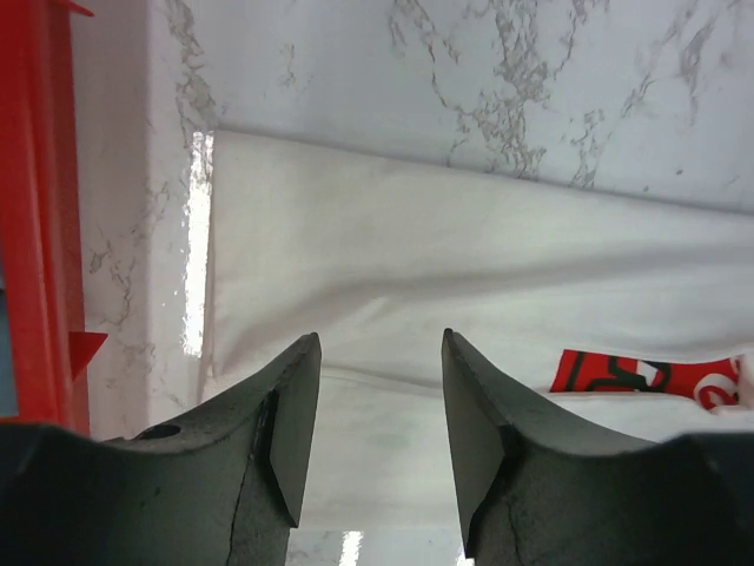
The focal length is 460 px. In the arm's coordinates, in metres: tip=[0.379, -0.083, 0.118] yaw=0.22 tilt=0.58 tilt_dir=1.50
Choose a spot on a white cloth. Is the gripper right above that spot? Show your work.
White cloth: pixel (368, 252)
Spot straight below the gripper: (343, 256)
Gap right in the image ≈ 0.014 m
Gap up in the image ≈ 0.001 m
Image right, in the arm's axes = (cos(yaw), sin(yaw)) = (cos(0.22), sin(0.22)) = (0.976, 0.218)
Image up, in the arm's axes = (-sin(yaw), cos(yaw)) = (-0.218, 0.976)
Move = gap right × image right + gap up × image up = 0.014 × (0.976, 0.218) + 0.001 × (-0.218, 0.976) = (0.013, 0.004) m
Goal = tip + move = (0.379, -0.083) + (0.013, 0.004) = (0.392, -0.079) m
Length of the move = √(0.013² + 0.004²) = 0.014 m
Lined up (within 0.02 m)? 0.014 < 0.02, so yes
